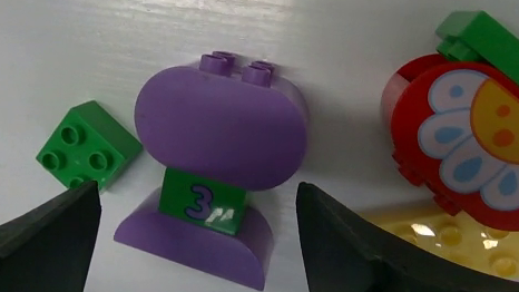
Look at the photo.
For the small green brick at [87, 146] to end up at the flat yellow plate at [471, 247], does it shift right or left?
Answer: Right
To reach the flat yellow plate at [471, 247], which vertical direction in the picture must the small green brick at [87, 146] travel?
Answer: Down
Moving 7 centimetres along the pointing direction, do the gripper's fingertips undershoot the small green brick at [87, 146]?
Answer: No
